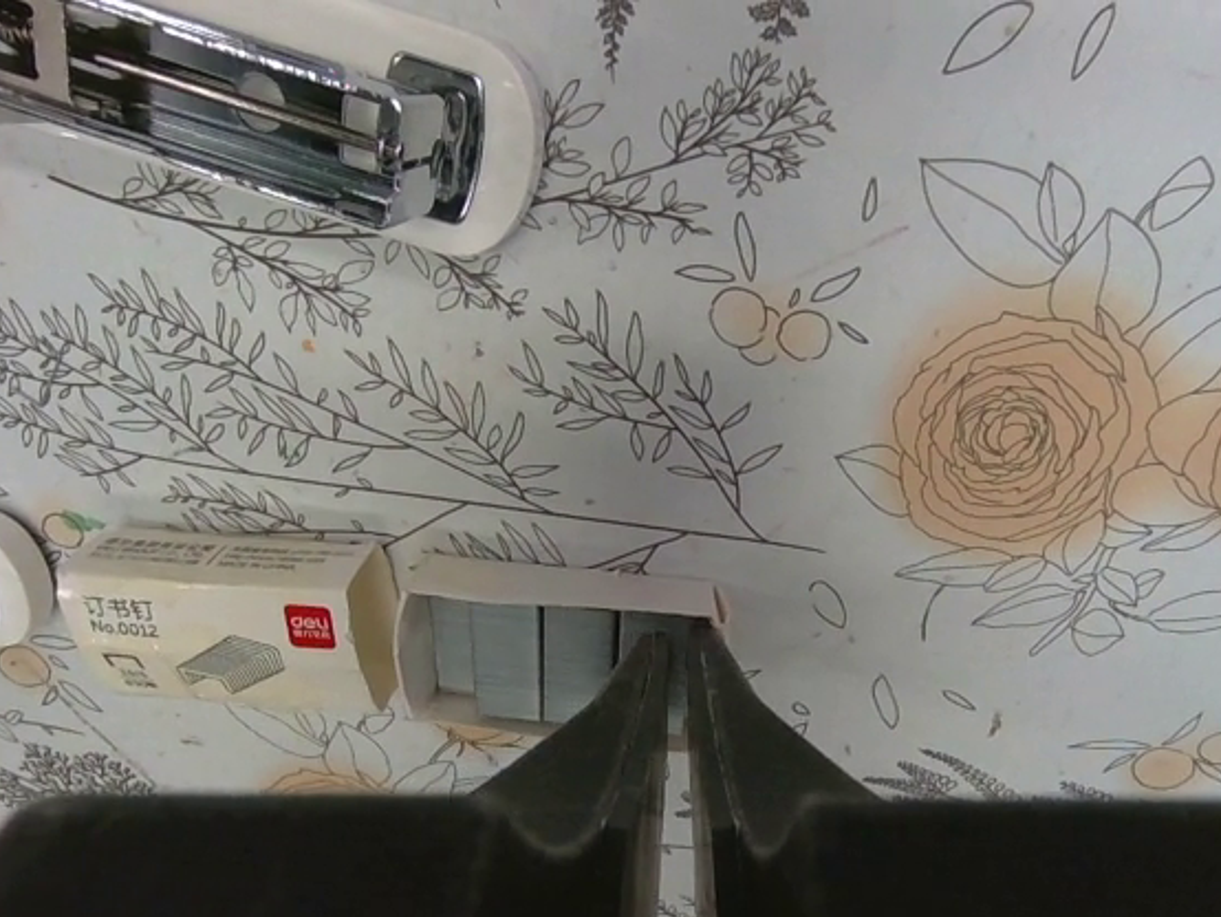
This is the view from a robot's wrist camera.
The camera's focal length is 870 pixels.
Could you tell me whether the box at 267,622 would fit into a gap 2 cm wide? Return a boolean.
False
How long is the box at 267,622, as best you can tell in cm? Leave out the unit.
5.7
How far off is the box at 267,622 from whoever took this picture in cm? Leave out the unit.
14.9
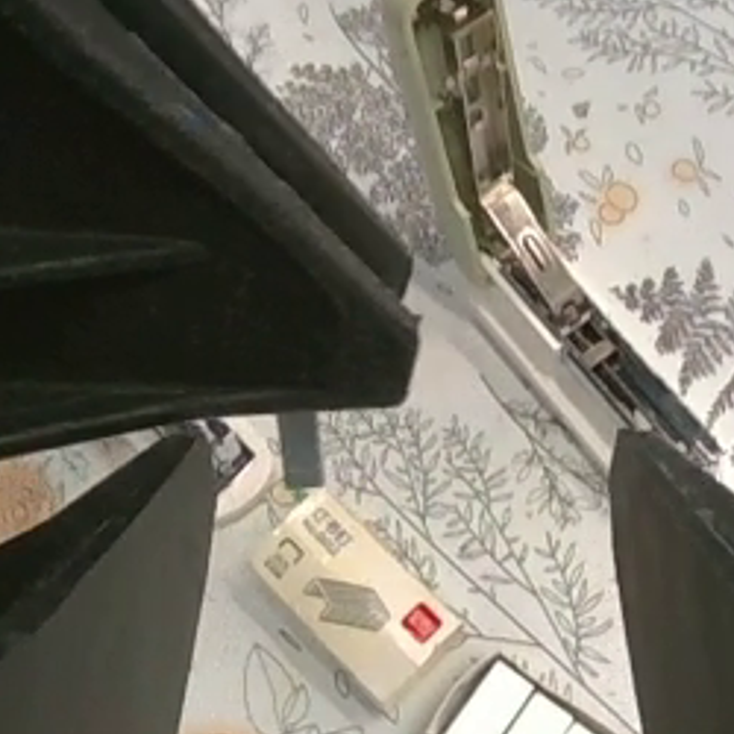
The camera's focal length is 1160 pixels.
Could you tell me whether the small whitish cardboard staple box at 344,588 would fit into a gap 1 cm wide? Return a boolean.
False
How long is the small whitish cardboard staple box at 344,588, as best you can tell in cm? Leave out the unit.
5.6
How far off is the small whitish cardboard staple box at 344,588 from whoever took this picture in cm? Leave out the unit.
30.7
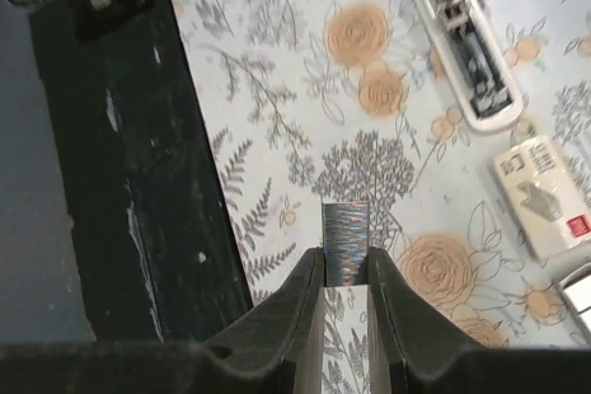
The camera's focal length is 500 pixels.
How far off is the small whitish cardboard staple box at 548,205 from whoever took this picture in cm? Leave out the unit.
23.1
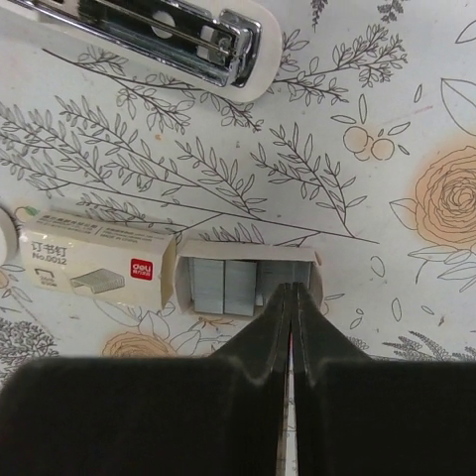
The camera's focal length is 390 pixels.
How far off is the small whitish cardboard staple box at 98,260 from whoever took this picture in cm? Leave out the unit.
14.7
